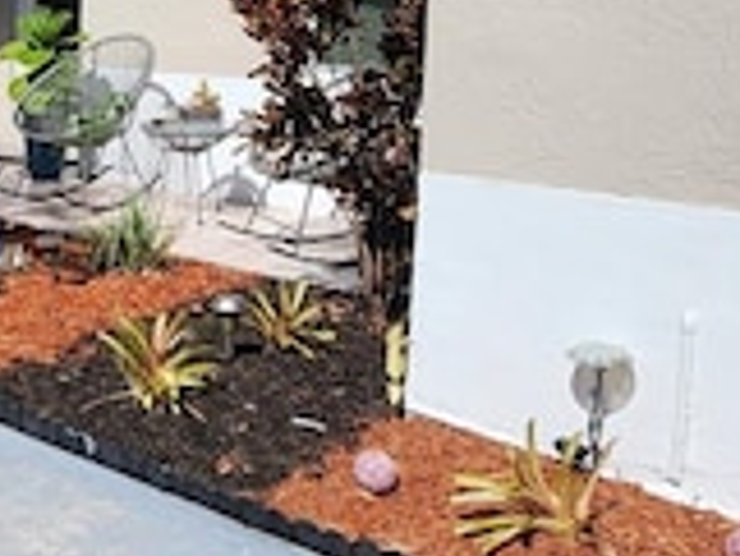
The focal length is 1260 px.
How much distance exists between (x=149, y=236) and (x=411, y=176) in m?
1.78

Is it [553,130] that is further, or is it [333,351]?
[333,351]

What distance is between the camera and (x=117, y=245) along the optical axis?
6672 mm

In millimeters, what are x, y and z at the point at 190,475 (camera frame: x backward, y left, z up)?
(-4337, 616, -665)

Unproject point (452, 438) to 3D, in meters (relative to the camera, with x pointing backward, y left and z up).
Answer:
(-4.84, -0.24, -0.56)

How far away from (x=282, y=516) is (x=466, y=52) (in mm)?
1688

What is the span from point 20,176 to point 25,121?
695 millimetres

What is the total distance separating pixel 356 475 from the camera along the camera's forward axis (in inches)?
174

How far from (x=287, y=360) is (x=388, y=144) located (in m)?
1.01

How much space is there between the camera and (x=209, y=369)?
510 cm

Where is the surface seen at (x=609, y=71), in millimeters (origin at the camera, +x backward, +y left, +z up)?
(-4323, -703, 667)

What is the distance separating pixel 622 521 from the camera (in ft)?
14.4

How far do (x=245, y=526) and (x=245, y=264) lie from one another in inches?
118

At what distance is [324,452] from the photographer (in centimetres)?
468

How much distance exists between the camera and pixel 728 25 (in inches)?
162

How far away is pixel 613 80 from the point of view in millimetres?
4322

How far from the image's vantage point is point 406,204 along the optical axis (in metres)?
5.63

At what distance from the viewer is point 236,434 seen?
4723 millimetres

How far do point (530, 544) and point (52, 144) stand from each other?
566 centimetres
